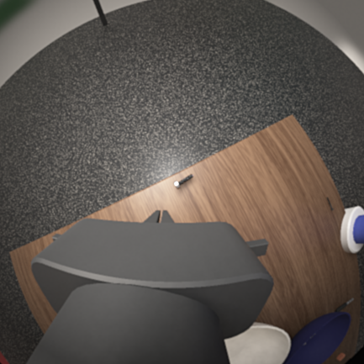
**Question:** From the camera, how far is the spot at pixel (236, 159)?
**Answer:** 228 mm.

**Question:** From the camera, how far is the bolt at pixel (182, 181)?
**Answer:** 215 mm.

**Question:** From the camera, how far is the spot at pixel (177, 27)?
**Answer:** 1317 mm.

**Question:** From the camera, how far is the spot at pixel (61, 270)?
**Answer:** 33 mm.

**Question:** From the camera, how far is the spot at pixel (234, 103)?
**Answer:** 990 mm.

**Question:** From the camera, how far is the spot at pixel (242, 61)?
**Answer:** 1111 mm.

